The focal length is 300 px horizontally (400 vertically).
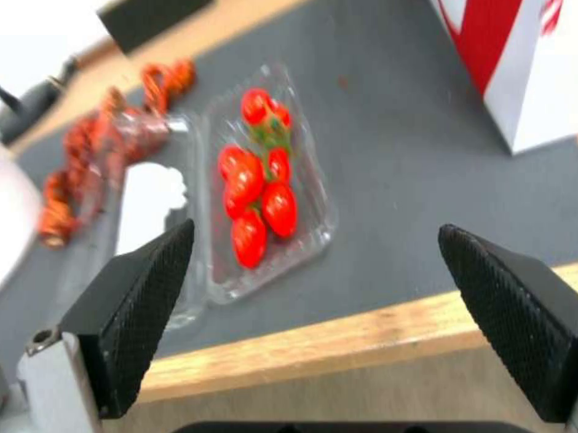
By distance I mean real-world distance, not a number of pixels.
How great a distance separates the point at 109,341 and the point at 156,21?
2.050 feet

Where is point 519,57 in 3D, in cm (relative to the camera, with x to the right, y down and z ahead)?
(13.7, -7.1, 17.5)

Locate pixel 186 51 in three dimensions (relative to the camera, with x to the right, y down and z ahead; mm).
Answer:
(-176, -212, 509)

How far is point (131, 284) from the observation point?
8.1cm

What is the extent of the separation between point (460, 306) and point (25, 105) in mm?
866

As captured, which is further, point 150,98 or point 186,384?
point 150,98

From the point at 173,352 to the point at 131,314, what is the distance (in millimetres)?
180

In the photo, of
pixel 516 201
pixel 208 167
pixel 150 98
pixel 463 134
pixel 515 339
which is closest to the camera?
pixel 515 339

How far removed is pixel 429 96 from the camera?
0.261m

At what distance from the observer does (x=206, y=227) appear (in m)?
0.288

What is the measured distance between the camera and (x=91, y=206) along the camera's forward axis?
1.186 ft

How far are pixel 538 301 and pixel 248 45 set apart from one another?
16.98 inches

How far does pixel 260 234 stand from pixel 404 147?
13.1 centimetres

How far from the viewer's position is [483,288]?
9.5 centimetres

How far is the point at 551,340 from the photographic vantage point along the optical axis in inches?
2.76

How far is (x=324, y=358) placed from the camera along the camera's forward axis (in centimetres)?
19.4

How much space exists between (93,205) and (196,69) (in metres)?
0.210

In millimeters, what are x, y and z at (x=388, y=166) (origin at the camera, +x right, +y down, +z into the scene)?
(81, -31, 244)

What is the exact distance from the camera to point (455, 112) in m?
0.243

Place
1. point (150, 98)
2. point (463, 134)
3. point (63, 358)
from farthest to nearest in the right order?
point (150, 98) > point (463, 134) > point (63, 358)

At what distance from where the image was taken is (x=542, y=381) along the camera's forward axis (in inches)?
2.91

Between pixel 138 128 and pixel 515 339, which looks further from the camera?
pixel 138 128

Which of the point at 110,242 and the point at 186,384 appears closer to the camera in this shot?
the point at 186,384
